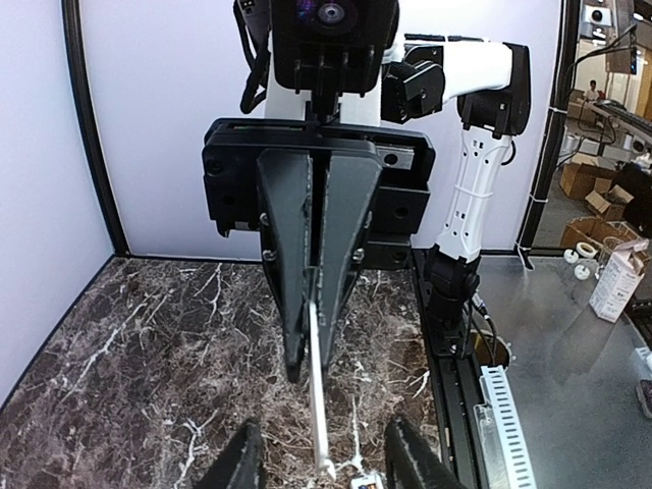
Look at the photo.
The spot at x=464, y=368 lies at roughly 0.498 m from the camera.
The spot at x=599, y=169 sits 2.542 m from the camera.
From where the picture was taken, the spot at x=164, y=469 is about 0.364 m away.
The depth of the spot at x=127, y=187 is 0.769 m.
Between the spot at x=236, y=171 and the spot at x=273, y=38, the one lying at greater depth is the spot at x=236, y=171.
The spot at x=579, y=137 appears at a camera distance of 0.580 m.
